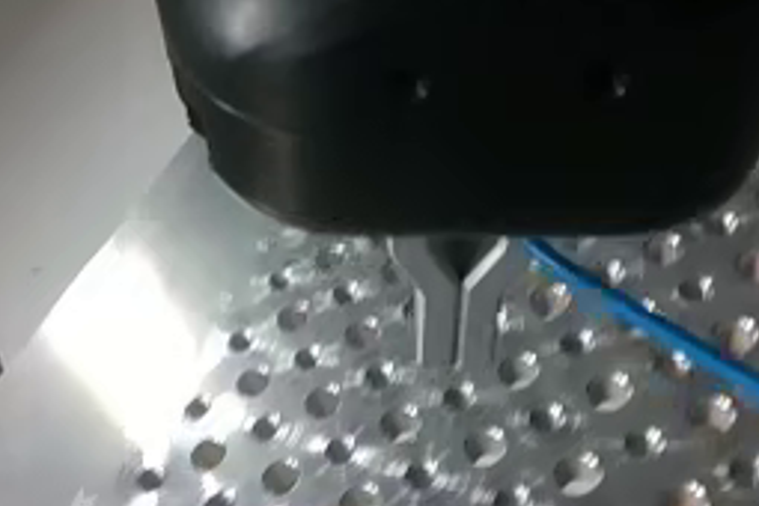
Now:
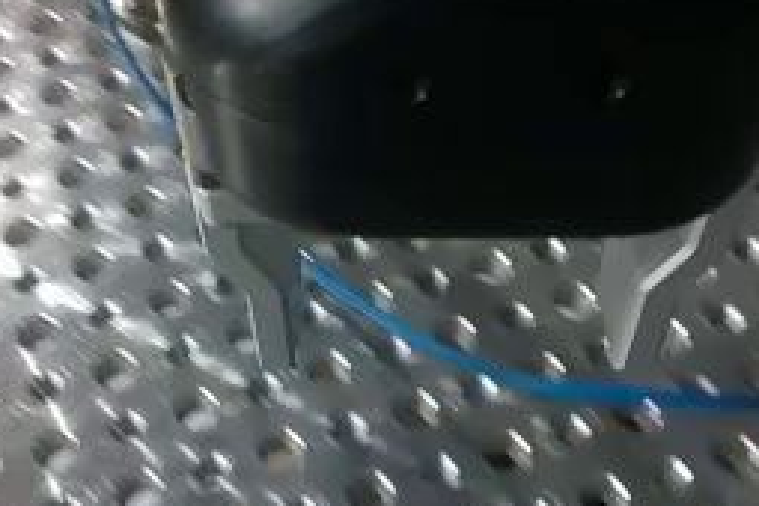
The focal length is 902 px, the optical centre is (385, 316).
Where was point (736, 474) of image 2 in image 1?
out of view
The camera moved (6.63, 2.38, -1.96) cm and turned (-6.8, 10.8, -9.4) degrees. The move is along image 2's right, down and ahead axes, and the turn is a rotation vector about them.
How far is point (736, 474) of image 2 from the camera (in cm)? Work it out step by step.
In image 1: out of view, so can't triangulate
Depth ≈ 17.7 cm
